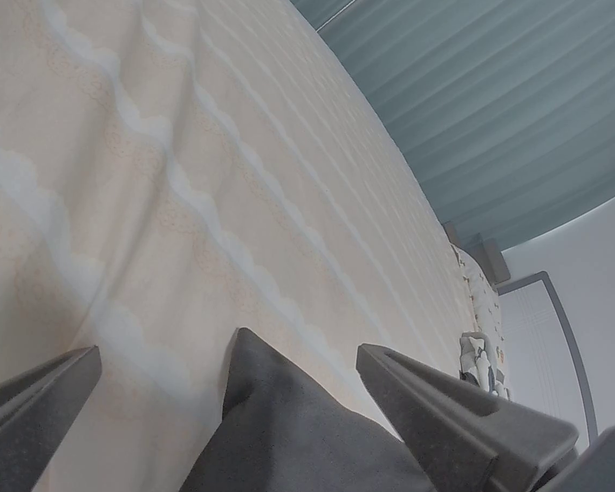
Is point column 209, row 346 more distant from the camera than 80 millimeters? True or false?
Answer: true
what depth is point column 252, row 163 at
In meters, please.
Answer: 0.197
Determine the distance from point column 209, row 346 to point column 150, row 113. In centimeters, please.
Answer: 12.6
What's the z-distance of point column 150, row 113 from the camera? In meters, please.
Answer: 0.125
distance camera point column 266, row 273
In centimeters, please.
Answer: 17.0
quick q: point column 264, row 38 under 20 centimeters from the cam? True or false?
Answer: false
